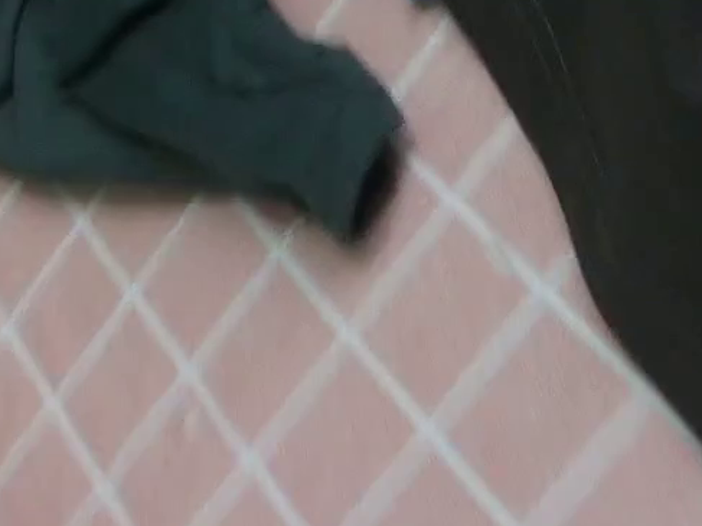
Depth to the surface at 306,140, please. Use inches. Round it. 15 in
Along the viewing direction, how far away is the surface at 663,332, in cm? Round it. 31 cm
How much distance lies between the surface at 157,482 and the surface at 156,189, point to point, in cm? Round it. 10 cm
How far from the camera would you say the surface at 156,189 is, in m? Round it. 0.44 m
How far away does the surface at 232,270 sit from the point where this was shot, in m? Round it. 0.41 m
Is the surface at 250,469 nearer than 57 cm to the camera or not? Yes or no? Yes
